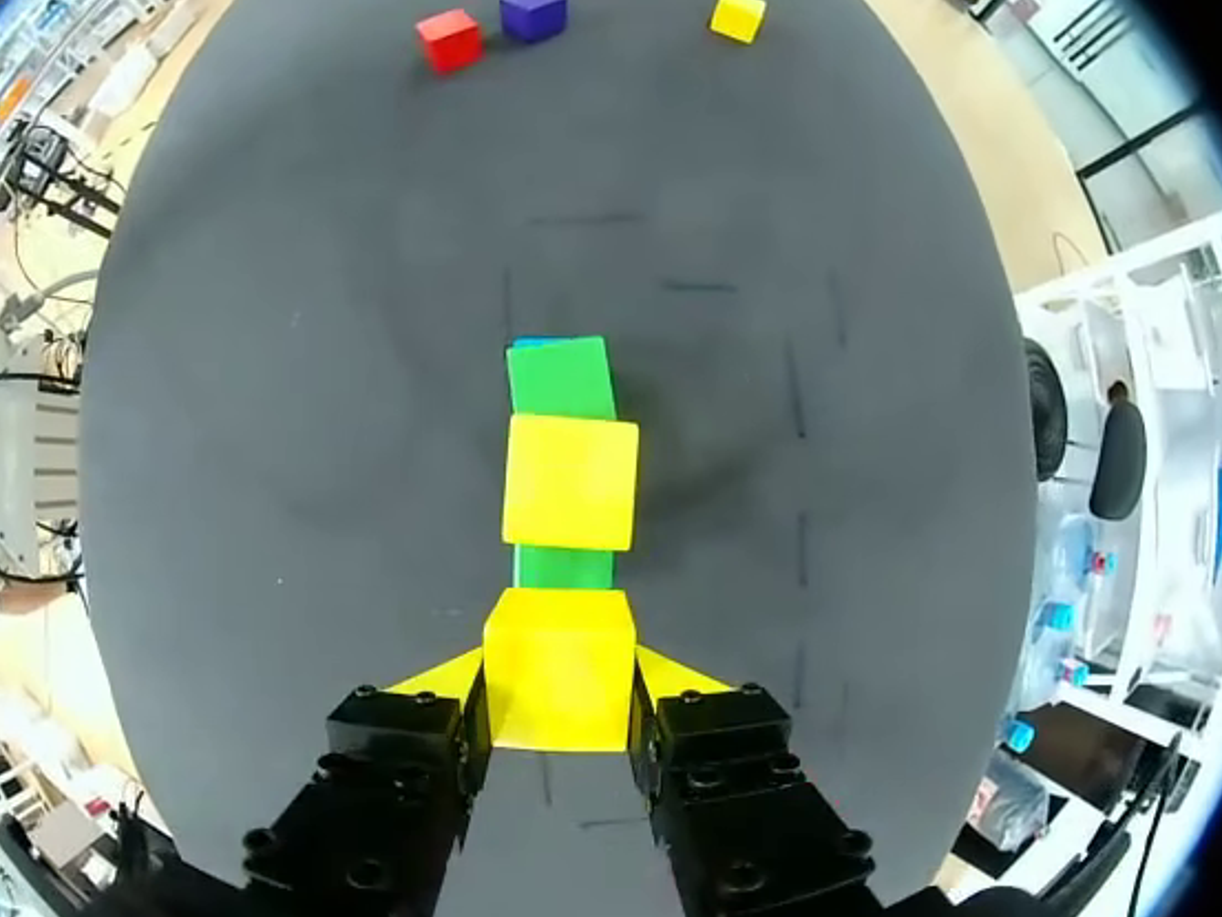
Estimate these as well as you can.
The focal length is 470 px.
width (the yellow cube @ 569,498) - 1.2 inches.
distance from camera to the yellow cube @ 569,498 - 4.2 inches.
